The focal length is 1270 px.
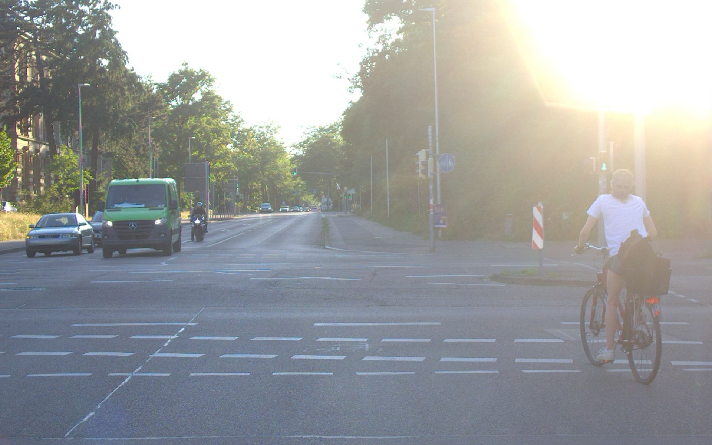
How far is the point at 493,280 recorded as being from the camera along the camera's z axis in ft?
75.9

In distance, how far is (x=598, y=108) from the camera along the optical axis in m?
42.9

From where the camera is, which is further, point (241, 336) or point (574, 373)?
point (241, 336)

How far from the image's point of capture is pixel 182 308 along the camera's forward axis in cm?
1808

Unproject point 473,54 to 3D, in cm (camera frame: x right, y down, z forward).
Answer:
(486, -658, 5146)

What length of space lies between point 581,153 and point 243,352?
104ft

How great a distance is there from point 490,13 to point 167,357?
125 ft

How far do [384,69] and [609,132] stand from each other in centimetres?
1154

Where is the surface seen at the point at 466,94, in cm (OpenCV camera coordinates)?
(448, -485, 5029)

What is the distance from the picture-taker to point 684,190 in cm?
4210

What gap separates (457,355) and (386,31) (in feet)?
137

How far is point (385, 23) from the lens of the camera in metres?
51.0

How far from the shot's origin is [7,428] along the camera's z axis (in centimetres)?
851

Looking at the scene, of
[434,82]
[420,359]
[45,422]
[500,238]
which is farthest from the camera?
[434,82]

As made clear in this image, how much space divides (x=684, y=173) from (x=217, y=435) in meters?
35.7

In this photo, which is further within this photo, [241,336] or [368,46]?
[368,46]

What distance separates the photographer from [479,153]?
4659cm

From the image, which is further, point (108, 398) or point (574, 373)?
point (574, 373)

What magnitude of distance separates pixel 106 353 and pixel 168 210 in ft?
79.7

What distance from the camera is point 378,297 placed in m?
19.8

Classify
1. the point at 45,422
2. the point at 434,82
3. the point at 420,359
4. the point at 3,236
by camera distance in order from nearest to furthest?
1. the point at 45,422
2. the point at 420,359
3. the point at 434,82
4. the point at 3,236

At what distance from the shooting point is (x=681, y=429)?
861cm

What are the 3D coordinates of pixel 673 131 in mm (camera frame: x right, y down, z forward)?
(10590, -2829, 42070)
